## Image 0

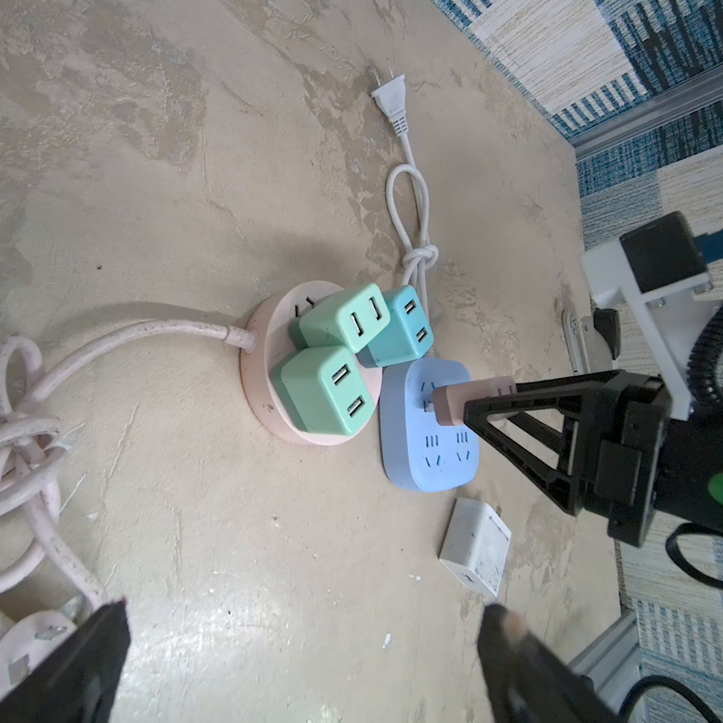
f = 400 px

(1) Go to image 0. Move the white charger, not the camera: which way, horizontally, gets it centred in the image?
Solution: left
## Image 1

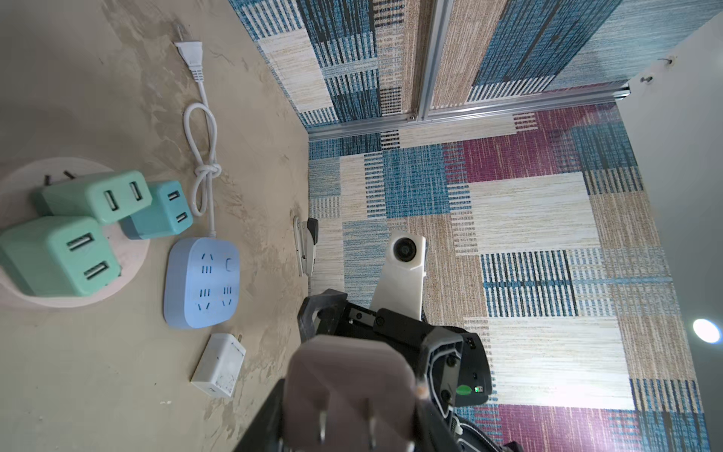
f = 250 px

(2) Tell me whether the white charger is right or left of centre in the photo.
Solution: left
